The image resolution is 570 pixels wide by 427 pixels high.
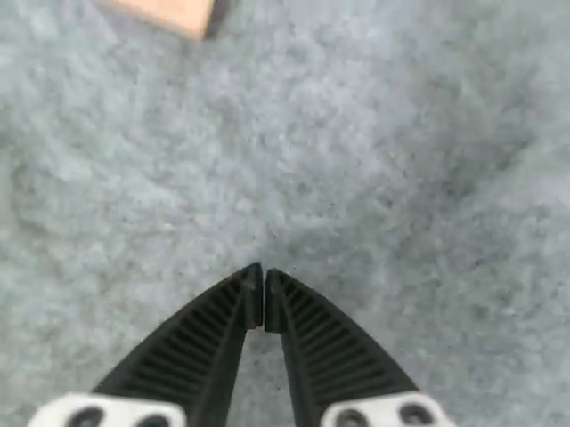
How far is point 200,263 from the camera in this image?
13.3 cm

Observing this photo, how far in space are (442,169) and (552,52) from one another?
54mm

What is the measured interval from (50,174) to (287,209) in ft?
0.245

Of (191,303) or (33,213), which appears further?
(33,213)

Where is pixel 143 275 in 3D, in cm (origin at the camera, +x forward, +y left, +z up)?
(13.1, 4.4, -2.2)

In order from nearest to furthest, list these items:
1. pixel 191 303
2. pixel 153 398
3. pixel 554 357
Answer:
pixel 153 398, pixel 191 303, pixel 554 357

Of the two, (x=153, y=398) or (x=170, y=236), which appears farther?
(x=170, y=236)

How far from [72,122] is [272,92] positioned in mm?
63

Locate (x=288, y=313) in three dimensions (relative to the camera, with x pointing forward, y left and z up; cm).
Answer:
(10.5, -0.2, -2.7)

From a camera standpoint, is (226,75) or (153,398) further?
(226,75)

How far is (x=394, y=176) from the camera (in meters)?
0.136

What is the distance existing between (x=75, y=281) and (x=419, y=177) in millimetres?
118

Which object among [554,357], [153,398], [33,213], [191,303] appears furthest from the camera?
[554,357]

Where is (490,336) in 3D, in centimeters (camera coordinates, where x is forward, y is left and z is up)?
(14.9, -7.7, -4.7)

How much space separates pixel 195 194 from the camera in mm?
131

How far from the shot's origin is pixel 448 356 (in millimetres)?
147

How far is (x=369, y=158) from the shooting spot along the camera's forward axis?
0.135 meters

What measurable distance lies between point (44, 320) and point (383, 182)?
118mm

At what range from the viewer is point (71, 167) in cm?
12.6

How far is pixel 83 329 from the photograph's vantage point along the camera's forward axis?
13.1cm

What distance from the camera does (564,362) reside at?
155 millimetres

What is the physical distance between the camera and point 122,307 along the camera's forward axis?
0.131m

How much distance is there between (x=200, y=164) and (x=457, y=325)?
107mm
